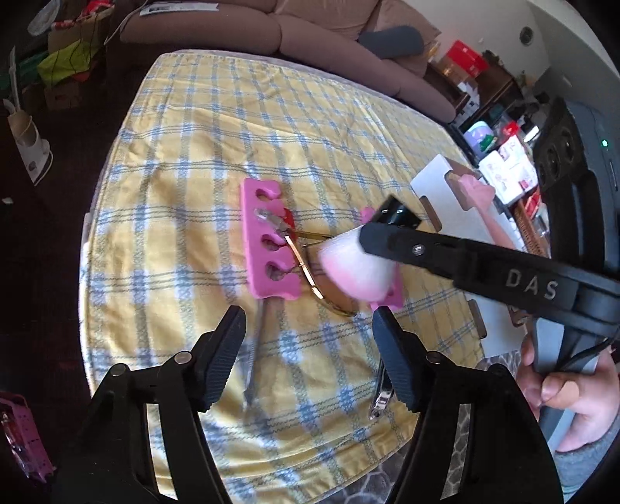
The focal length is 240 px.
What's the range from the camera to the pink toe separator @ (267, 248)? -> About 15 centimetres
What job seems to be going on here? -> Handling nail-care and beauty items
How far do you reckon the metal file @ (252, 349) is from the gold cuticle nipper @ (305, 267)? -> About 6 centimetres
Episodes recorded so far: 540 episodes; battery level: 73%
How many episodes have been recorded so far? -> 540 episodes
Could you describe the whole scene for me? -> A table covered with a yellow and blue plaid cloth holds some pink notched foam pieces and metal grooming tools, with a fluffy pink-and-white brush above them. A hand on the right holds a black device marked DAS, and black gripper jaws reach in from the bottom. A brown sofa and some household clutter are in the background.
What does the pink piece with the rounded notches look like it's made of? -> It looks like it's made of soft foam.
